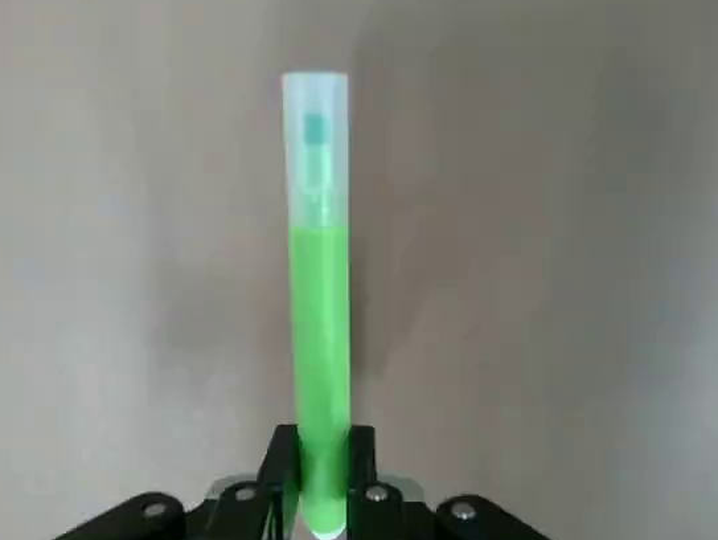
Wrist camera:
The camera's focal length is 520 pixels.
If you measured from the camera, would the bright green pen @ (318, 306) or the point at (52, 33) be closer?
the bright green pen @ (318, 306)

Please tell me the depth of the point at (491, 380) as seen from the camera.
0.212m

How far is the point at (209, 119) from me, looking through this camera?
0.189m

